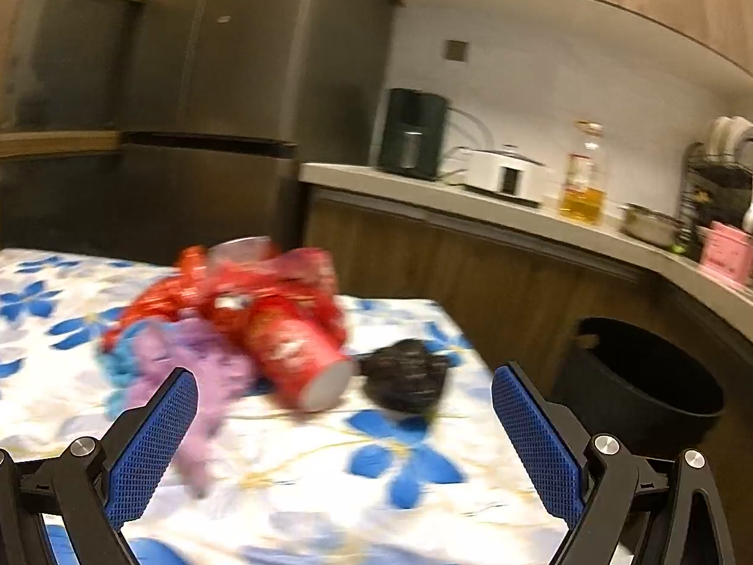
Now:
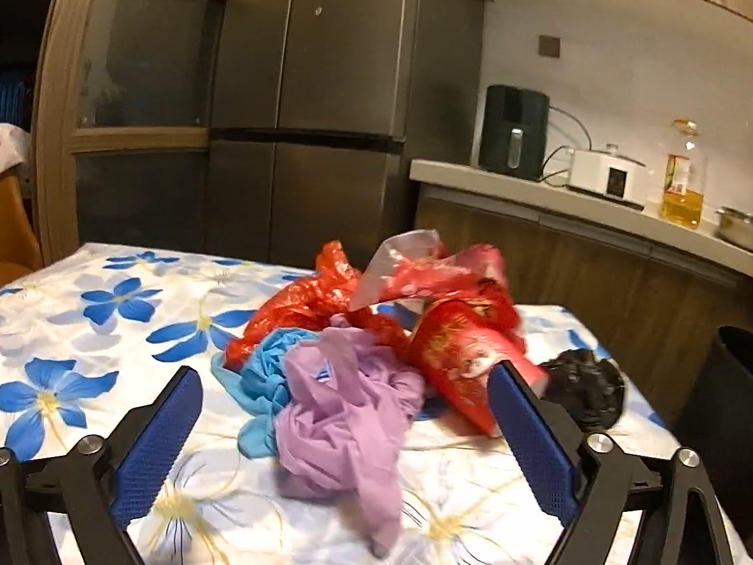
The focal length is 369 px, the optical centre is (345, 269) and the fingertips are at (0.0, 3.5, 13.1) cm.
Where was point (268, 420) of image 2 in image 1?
[125, 392]
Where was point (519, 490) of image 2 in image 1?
[324, 457]
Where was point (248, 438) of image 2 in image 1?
[112, 406]
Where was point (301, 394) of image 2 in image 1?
[144, 371]
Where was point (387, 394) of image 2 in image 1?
[216, 372]
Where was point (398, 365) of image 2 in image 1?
[232, 349]
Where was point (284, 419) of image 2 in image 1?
[134, 391]
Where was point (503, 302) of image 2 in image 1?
[328, 297]
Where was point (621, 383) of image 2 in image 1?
[439, 370]
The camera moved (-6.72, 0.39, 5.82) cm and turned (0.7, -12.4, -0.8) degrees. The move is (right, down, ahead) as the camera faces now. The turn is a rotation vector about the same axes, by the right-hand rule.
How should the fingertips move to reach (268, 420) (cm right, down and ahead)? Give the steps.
In image 1: (125, 392)
Lens distortion: too large to triangulate
Depth by eye ≈ 20.1 cm
Right of the camera ≈ -4.5 cm
Down from the camera ≈ 8.9 cm
From the fingertips = (right, down, depth) - fingertips = (-4.5, 8.9, 20.1) - (0.0, 3.5, 13.1) = (-4.5, 5.4, 7.0) cm
Between the fingers? no
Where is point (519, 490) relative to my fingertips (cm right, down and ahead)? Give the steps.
In image 1: (324, 457)
Lens distortion: too large to triangulate
Depth by eye ≈ 16.8 cm
Right of the camera ≈ 10.1 cm
Down from the camera ≈ 12.9 cm
From the fingertips = (right, down, depth) - fingertips = (10.1, 12.9, 16.8) - (0.0, 3.5, 13.1) = (10.1, 9.4, 3.7) cm
Between the fingers? no
